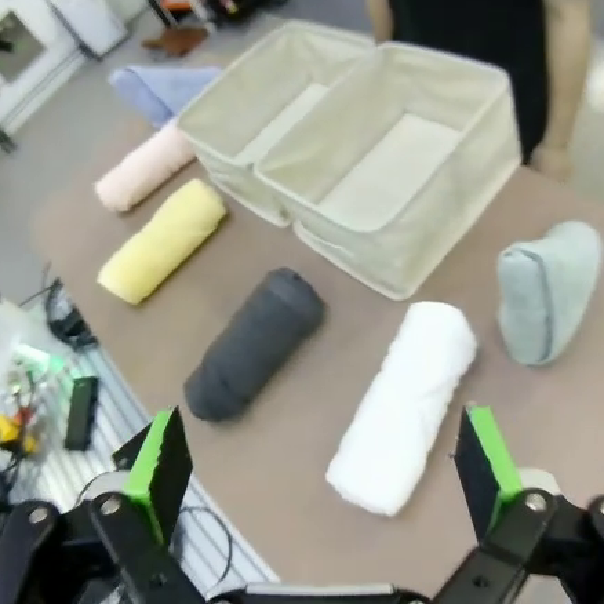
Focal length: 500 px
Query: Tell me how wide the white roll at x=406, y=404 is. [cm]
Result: 8.2cm
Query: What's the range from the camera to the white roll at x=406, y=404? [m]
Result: 0.468m
